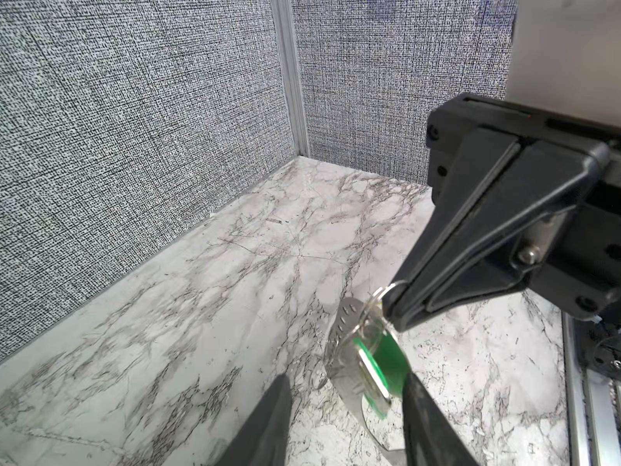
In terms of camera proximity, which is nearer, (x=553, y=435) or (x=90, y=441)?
(x=553, y=435)

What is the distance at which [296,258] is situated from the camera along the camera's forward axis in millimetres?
517

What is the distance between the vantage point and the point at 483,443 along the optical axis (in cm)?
26.0

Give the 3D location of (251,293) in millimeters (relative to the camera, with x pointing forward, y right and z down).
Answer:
(468, -98, 100)

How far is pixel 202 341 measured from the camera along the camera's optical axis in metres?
0.413

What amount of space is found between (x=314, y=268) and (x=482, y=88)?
50.8cm

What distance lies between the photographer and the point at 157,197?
600mm

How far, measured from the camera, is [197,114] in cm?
62.4

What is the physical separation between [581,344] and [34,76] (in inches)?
32.99

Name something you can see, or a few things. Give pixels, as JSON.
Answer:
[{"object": "green tag", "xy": [387, 363]}]

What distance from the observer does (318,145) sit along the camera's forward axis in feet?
2.879

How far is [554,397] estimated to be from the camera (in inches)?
10.89

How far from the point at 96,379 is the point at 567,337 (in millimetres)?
663

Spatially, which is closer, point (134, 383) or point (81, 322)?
point (134, 383)

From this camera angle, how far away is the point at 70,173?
48.8cm

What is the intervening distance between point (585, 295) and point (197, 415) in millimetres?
398

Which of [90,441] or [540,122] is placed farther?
[90,441]

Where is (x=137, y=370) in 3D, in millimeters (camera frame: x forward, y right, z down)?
(396, -238, 182)
